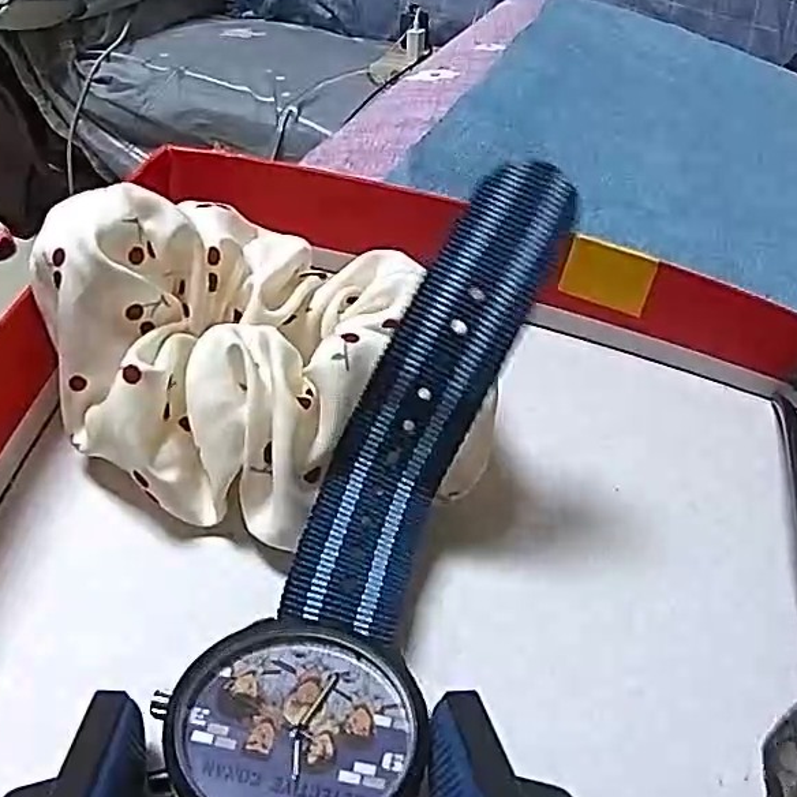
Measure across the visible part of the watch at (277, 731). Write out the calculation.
Physical span ≈ 3.7 cm
Opposite edges: (168, 704), (425, 768)
Apparent span = √((425 − 168)² + (768 − 704)²) = 265 px
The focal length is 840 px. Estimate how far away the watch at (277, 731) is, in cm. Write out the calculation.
Depth = focal length × physical span ÷ apparent span = 840 × 3.7 ÷ 265 = 11.7 cm
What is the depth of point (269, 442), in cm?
13.7
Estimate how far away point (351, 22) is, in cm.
145.2
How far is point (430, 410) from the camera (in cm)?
13.2
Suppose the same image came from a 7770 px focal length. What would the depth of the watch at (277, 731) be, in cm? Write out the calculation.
Depth = focal length × physical span ÷ apparent span = 7770 × 3.7 ÷ 265 = 108.5 cm
